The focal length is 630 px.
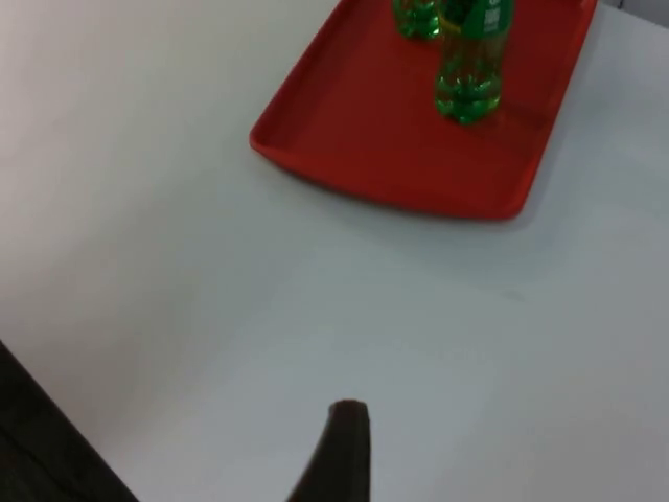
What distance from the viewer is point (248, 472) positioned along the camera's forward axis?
436 mm

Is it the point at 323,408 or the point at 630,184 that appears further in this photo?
the point at 630,184

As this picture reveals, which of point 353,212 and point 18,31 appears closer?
point 353,212

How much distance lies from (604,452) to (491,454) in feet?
0.241

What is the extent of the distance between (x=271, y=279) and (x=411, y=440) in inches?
6.80

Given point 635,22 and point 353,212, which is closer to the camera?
point 353,212

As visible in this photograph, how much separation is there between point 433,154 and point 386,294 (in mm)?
155

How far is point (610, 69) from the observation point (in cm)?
62.9

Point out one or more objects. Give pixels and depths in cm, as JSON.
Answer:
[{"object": "black-capped bottle", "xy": [476, 53], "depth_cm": 53.8}, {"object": "tray", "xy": [387, 137], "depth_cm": 60.0}]

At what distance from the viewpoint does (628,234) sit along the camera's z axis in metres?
0.521

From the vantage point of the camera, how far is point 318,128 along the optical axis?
614mm

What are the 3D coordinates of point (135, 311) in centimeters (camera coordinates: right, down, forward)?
(-15.9, 3.4, 51.5)

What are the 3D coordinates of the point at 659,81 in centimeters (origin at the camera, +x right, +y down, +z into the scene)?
(31.2, -18.0, 61.5)

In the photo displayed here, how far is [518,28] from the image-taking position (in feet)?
2.199

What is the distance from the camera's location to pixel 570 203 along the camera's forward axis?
543 millimetres

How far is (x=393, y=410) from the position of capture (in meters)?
0.453

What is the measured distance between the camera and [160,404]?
1.537ft

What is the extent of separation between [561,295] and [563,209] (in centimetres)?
8.6
